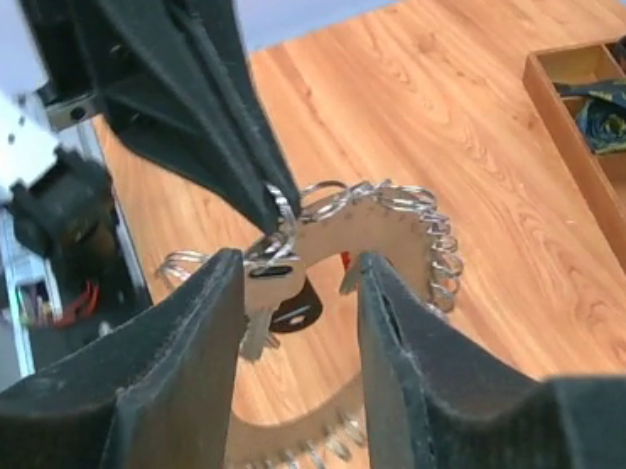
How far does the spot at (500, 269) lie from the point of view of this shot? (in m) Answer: About 0.636 meters from the camera.
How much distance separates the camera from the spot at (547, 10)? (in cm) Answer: That's 86.3 centimeters.
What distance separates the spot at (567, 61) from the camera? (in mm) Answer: 753 millimeters from the camera.
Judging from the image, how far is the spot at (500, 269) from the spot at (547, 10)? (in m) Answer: It's about 0.429 meters.
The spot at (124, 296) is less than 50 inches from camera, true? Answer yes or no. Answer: yes
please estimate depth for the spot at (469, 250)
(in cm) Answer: Its depth is about 65.2 centimeters.
